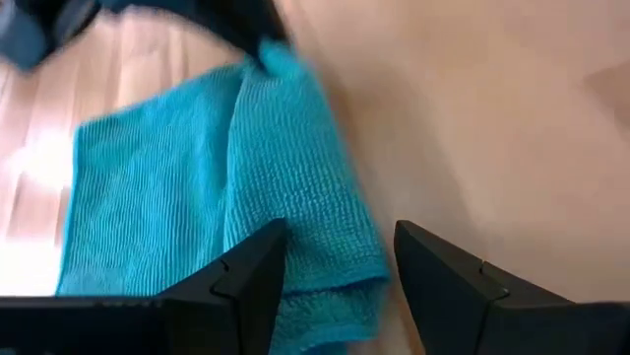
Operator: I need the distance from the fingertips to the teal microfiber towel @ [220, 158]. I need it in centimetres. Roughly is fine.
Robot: 7
